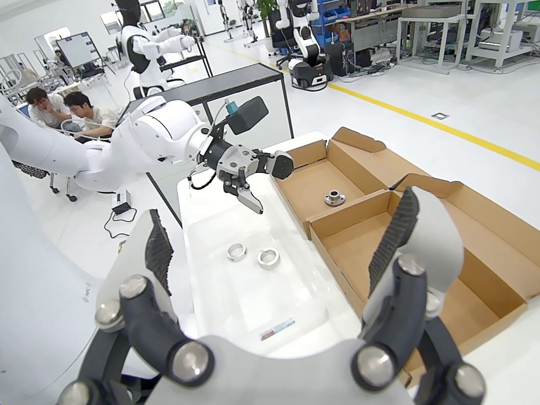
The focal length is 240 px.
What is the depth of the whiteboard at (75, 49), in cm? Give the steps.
Actual size ≈ 51.4 cm
Edges: (64, 54), (93, 43)
Size in pixels = √((93 − 64)² + (54 − 43)²) = 31 px
Distance from the camera = focal length × actual size ÷ size in pixels = 240 × 51.4 ÷ 31 = 397.9 cm
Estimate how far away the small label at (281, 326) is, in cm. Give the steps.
Actual size ≈ 6.8 cm
Edges: (260, 338), (294, 320)
Size in pixels = √((294 − 260)² + (338 − 320)²) = 38 px
Distance from the camera = focal length × actual size ÷ size in pixels = 240 × 6.8 ÷ 38 = 42.9 cm
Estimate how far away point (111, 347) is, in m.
0.068
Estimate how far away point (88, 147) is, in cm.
49.0
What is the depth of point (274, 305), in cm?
47.7
